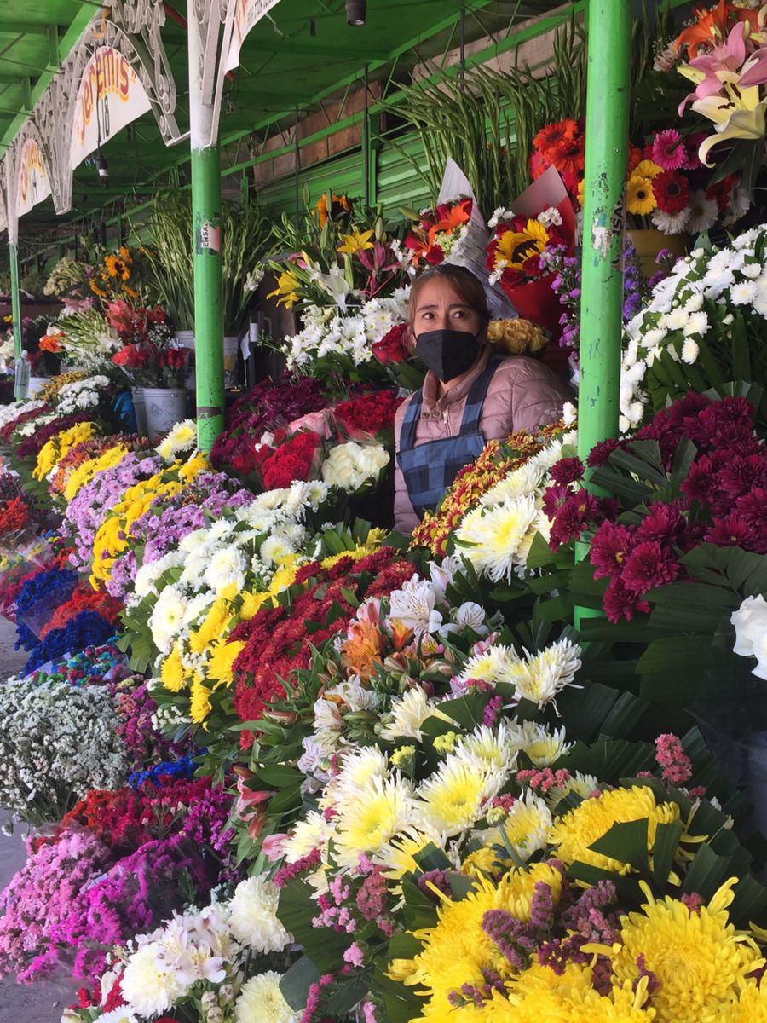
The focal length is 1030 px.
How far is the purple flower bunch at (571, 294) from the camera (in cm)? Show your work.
Edges: (575, 254), (575, 360)
Real size: about 25.8 cm
Size in the image = 360 - 254 = 106 px
Distance = focal length * real size / size in the image = 1030 * 25.8 / 106 = 250.7 cm
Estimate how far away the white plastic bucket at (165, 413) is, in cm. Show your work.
Edges: (155, 387), (155, 439)
Real size: about 26.3 cm
Size in the image = 439 - 387 = 52 px
Distance = focal length * real size / size in the image = 1030 * 26.3 / 52 = 520.9 cm
